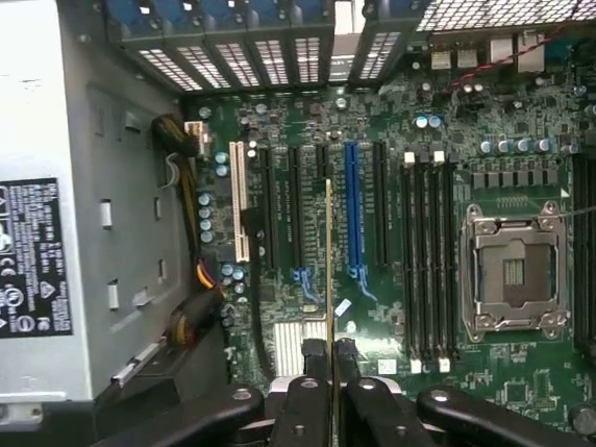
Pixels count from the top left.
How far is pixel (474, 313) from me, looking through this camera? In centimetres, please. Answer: 30.0 cm
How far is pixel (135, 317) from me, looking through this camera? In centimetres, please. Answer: 21.4 cm
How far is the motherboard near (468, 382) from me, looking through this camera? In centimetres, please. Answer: 30.8 cm
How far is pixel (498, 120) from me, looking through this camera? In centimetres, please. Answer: 29.3 cm
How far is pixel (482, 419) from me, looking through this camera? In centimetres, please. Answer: 8.8 cm
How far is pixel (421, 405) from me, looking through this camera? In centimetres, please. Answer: 9.6 cm
